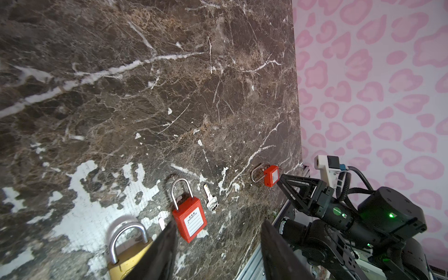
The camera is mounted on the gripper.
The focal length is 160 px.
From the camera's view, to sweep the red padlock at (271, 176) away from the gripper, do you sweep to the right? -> yes
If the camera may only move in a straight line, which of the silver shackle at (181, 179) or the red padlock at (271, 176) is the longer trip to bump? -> the red padlock
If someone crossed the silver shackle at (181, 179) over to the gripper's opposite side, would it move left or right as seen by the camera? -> right
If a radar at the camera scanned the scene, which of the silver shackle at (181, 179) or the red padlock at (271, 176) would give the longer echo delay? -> the red padlock
